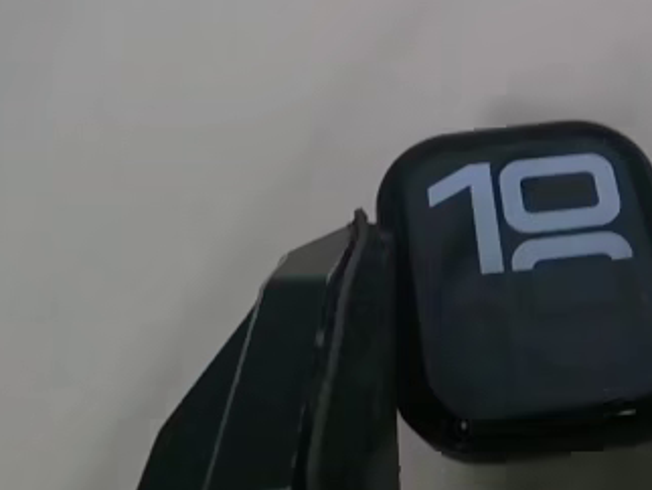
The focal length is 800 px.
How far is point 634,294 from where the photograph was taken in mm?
88

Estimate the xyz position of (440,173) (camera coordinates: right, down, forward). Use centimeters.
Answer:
(1.5, -0.9, 10.0)

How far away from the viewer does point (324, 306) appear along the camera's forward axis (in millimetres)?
73

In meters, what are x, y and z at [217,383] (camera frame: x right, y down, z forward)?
(-0.009, 0.011, 0.069)

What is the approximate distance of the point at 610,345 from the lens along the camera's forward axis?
8.6cm

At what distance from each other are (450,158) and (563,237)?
18 millimetres

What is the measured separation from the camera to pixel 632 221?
0.09 m

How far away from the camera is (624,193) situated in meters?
0.09

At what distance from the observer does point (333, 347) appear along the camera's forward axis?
0.07 metres

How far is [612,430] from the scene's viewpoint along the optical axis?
0.08 meters

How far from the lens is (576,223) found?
0.09 meters

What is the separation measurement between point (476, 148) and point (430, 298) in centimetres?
2.1

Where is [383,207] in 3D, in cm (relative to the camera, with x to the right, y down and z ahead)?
(0.8, -0.5, 10.2)

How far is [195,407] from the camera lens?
2.68 inches

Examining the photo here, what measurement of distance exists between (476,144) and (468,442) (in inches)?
1.46
